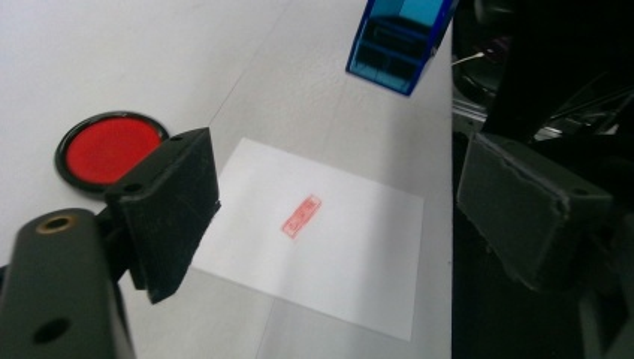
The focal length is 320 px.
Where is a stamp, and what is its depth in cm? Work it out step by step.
Position in the image: (399, 39)
Opposite edges: (361, 22), (435, 50)
Size in pixels = sqrt((435 - 361)^2 + (50 - 22)^2) = 79 px
Actual size ≈ 3.0 cm
Distance = focal length * actual size / size in pixels = 320 * 3.0 / 79 = 12.2 cm
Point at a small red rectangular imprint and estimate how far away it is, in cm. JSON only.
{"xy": [299, 217], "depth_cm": 22.1}
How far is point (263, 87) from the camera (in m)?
0.287
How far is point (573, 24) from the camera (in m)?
0.305
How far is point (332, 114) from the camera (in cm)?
28.3
